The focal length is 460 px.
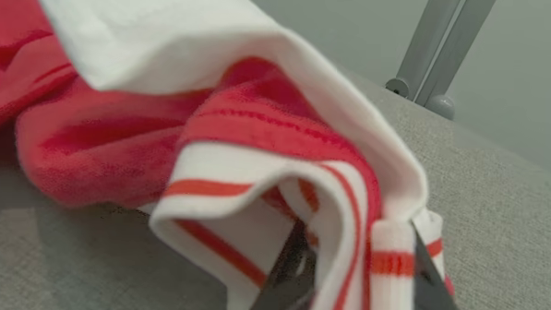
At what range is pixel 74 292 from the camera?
16.1cm

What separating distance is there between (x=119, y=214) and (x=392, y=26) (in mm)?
504

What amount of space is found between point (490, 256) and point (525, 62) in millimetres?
411

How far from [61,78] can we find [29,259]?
67 mm

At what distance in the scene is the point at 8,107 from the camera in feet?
0.599

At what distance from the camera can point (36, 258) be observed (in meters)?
0.167

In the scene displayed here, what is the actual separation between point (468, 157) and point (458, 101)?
34.9cm

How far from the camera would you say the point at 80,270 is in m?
0.167

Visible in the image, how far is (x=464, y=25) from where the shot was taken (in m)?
0.555

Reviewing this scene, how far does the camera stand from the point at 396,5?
58.2 cm

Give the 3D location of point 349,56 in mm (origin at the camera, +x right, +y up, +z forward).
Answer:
(106, 140, 646)

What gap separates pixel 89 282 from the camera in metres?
0.164

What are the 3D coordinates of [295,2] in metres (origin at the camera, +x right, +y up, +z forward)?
(0.030, 0.212, 0.647)

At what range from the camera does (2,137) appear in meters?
0.205

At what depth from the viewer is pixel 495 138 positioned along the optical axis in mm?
598

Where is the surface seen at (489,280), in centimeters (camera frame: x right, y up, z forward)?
(10.1, -6.0, 20.1)

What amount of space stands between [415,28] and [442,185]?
1.275 ft
